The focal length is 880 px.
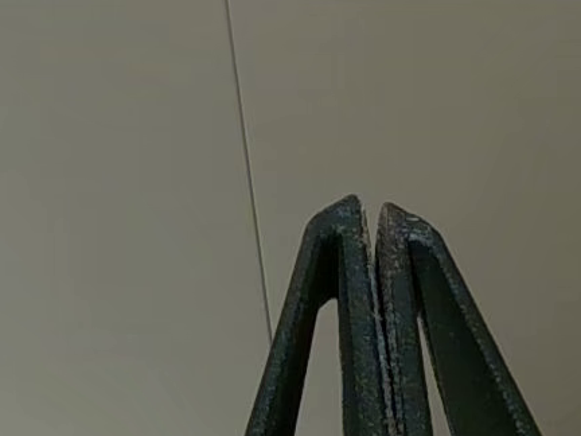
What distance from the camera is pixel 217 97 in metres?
0.302

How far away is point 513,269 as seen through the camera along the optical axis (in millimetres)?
344

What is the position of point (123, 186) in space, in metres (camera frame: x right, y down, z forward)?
(-0.064, -0.012, 0.336)

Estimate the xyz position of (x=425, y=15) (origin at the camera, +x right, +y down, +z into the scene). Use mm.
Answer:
(42, -62, 271)

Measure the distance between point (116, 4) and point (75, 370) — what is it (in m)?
0.213

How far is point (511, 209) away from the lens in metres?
0.321

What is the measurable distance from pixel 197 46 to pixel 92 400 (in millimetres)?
232

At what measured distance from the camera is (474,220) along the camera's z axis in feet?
1.074

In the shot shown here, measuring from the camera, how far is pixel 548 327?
36.8cm

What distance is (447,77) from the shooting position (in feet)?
0.935

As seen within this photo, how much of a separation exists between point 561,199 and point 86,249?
0.623ft

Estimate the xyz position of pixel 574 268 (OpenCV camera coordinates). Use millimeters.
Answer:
(111, 20, 340)

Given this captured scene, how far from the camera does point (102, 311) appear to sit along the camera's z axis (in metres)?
0.393

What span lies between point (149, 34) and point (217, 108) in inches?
1.37

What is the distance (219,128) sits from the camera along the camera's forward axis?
310 mm

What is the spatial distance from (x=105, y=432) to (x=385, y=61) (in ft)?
0.928

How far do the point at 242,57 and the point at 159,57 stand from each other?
0.092 feet

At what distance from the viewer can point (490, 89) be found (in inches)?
11.27
